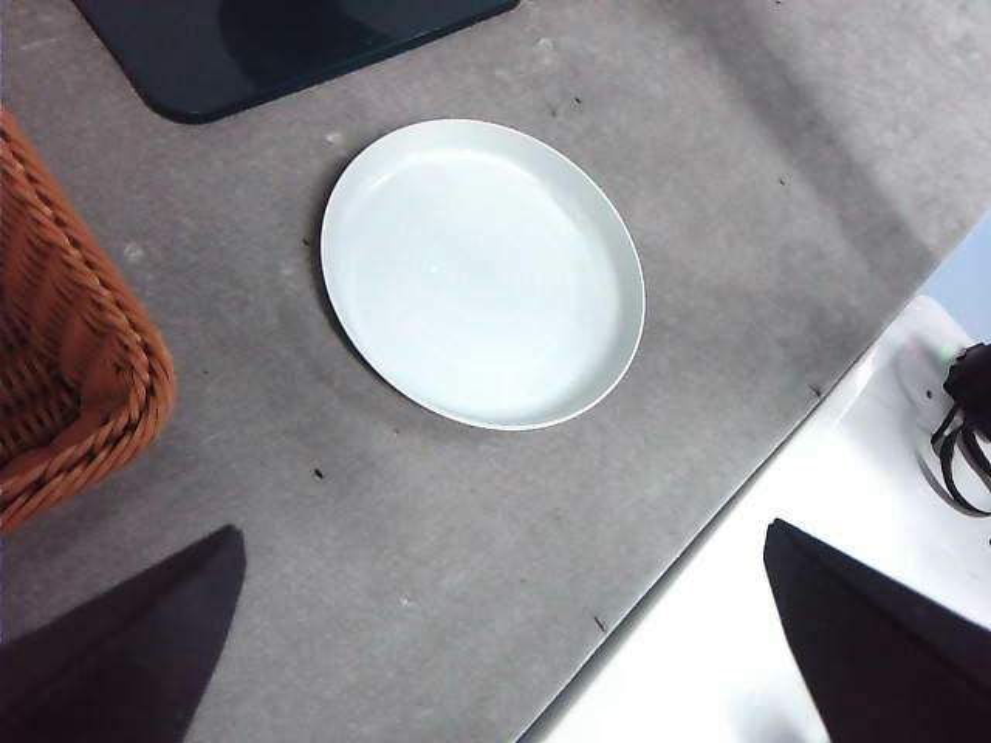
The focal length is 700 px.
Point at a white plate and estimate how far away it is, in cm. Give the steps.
Pixel: (483, 277)
Edge pixels: (361, 153), (603, 395)
Size in the image = sqrt((603 - 361)^2 + (395 - 153)^2) = 342 px
Actual size: about 18.8 cm
Distance from the camera = focal length * actual size / size in the image = 700 * 18.8 / 342 = 38.5 cm
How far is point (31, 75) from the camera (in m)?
0.35
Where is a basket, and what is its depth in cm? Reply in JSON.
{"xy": [87, 380], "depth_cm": 28.8}
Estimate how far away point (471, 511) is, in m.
0.36
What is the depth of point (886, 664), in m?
0.09
